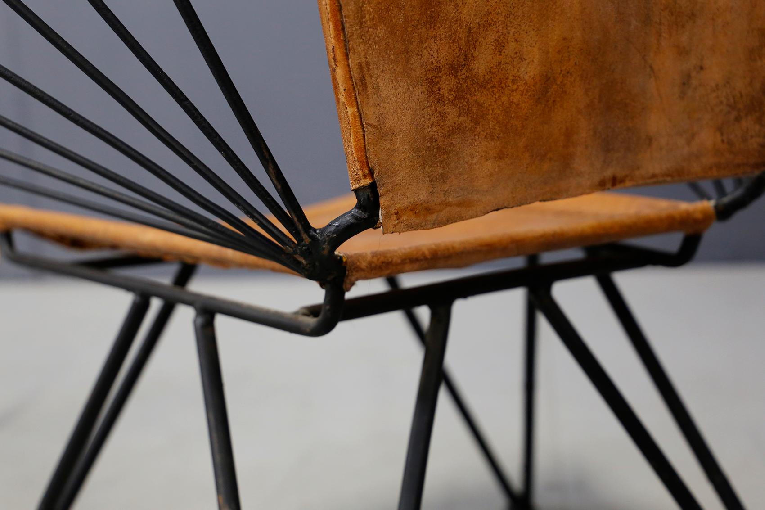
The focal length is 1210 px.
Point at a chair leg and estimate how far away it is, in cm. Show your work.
Pixel: (528, 393)
Endpoints: (528, 505), (533, 255)
Span in pixels = √((533 − 528)² + (505 − 255)²) = 250 px
Real span ≈ 34.2 cm
Depth = focal length × real span ÷ span in pixels = 1210 × 34.2 ÷ 250 = 165.5 cm
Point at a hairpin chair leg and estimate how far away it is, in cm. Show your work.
Pixel: (464, 409)
Endpoints: (389, 278), (517, 503)
Span in pixels = √((517 − 389)² + (503 − 278)²) = 259 px
Real span ≈ 34.8 cm
Depth = focal length × real span ÷ span in pixels = 1210 × 34.8 ÷ 259 = 162.6 cm
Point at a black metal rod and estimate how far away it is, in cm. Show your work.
Pixel: (515, 278)
Endpoints: (304, 312), (696, 247)
Span in pixels = √((696 − 304)² + (312 − 247)²) = 397 px
Real span ≈ 39.5 cm
Depth = focal length × real span ÷ span in pixels = 1210 × 39.5 ÷ 397 = 120.4 cm
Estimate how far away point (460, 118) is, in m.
1.004
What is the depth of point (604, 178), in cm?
109.5
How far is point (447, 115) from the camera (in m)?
0.997
